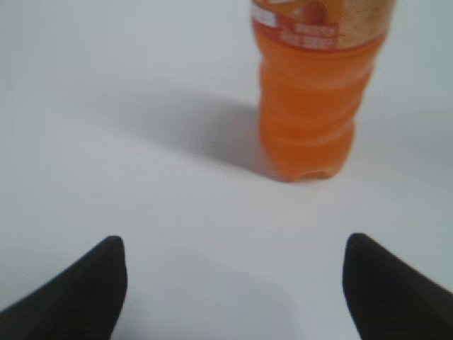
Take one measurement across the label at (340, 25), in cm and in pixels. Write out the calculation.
Real size ≈ 5.2 cm
Opposite edges: (254, 25), (388, 25)
Apparent size = 388 - 254 = 134 px
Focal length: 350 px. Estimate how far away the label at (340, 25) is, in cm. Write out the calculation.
Distance from the camera = focal length × real size / apparent size = 350 × 5.2 / 134 = 13.6 cm
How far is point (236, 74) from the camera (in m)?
0.275
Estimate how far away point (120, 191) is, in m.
0.228
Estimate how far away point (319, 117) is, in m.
0.171
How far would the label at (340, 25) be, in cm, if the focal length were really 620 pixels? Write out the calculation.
Distance from the camera = focal length × real size / apparent size = 620 × 5.2 / 134 = 24.1 cm
